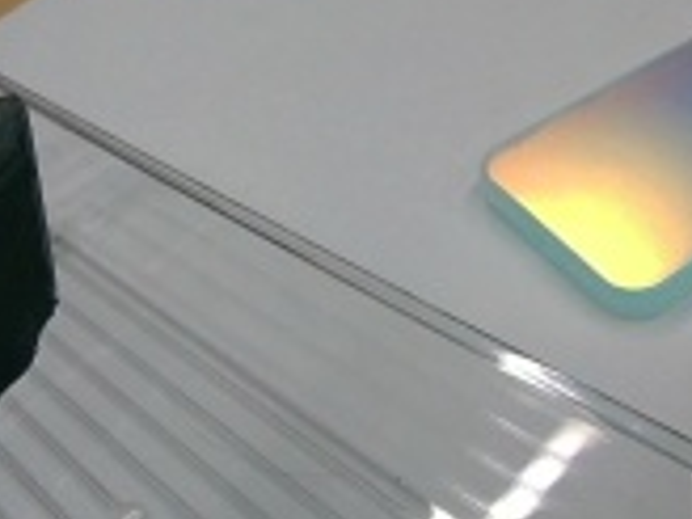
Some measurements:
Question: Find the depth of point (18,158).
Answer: Its depth is about 8.8 cm.

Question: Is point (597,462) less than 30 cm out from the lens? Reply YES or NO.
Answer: YES

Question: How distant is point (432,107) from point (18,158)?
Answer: Estimated: 24.1 cm.

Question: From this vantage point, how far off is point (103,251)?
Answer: 30.5 cm or so.

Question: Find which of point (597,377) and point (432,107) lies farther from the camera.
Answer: Point (432,107) is farther.

